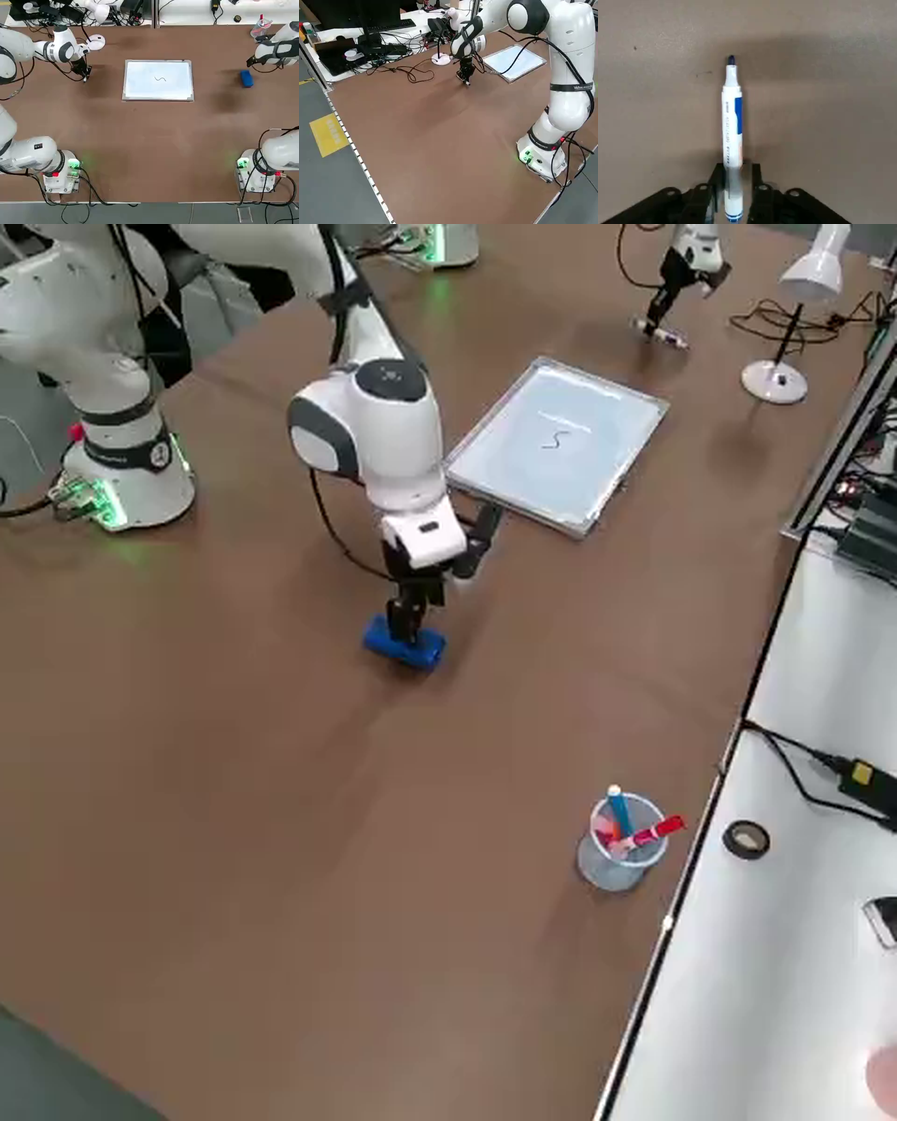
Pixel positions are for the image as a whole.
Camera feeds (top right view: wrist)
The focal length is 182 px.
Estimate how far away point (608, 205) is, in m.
0.173
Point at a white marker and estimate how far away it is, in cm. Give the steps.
Pixel: (732, 135)
Opposite edges: (722, 138), (742, 138)
Apparent span = 742 − 722 = 20 px
Actual span ≈ 1.5 cm
Distance = focal length × actual span / apparent span = 182 × 1.5 / 20 = 13.7 cm
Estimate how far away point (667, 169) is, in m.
0.162
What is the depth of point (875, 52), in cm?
13.5
